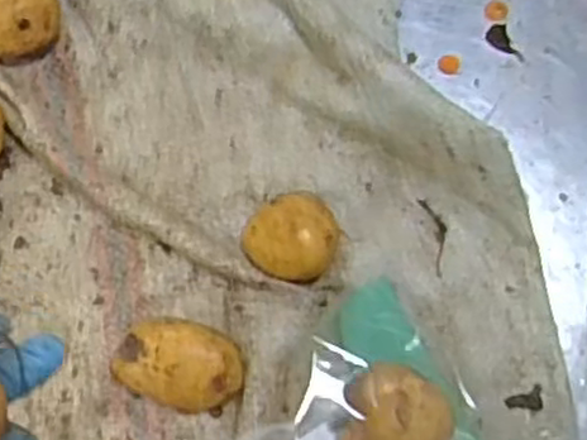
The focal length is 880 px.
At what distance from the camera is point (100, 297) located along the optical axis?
0.49 m

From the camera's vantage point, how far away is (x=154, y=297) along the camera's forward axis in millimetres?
489

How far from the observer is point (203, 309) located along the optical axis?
49.0 centimetres

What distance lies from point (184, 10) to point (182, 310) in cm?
17.3

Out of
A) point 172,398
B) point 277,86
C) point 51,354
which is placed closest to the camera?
point 51,354

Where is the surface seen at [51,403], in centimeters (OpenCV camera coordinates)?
(-13.1, 10.0, 47.0)

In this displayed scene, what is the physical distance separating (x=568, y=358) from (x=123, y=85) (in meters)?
0.30

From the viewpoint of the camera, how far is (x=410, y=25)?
21.04 inches

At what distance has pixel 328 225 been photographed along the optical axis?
18.44 inches

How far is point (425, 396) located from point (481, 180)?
12.4 centimetres

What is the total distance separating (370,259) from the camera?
485mm

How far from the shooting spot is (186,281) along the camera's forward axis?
493mm

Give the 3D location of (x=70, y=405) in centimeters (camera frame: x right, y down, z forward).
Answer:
(-12.1, 10.0, 47.0)

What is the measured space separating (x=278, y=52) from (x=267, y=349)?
17.2 cm

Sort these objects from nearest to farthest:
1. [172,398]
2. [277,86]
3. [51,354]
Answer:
[51,354], [172,398], [277,86]

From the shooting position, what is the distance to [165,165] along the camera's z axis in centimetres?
50.8

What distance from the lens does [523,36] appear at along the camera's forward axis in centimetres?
53.2

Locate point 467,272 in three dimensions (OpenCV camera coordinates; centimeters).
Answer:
(9.7, 2.9, 49.9)

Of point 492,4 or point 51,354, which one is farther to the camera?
point 492,4

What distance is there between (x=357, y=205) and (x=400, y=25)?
0.12 metres

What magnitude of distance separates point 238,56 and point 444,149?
0.13 m

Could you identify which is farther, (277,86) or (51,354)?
(277,86)

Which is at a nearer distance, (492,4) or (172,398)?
(172,398)
